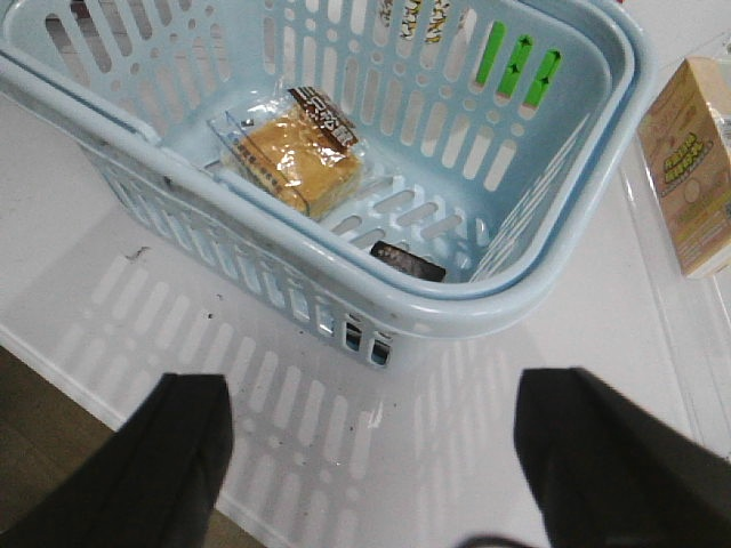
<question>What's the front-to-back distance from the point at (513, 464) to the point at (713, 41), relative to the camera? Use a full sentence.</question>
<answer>The distance from the camera to the point at (713, 41) exceeds that to the point at (513, 464) by 8.8 cm.</answer>
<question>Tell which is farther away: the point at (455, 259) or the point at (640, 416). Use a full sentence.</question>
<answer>Ranking the point at (455, 259) and the point at (640, 416) by depth, the farther comes out as the point at (455, 259).</answer>
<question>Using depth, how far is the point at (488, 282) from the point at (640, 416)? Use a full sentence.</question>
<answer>In the real scene, the point at (488, 282) and the point at (640, 416) are separated by 13.4 cm, point to point.</answer>
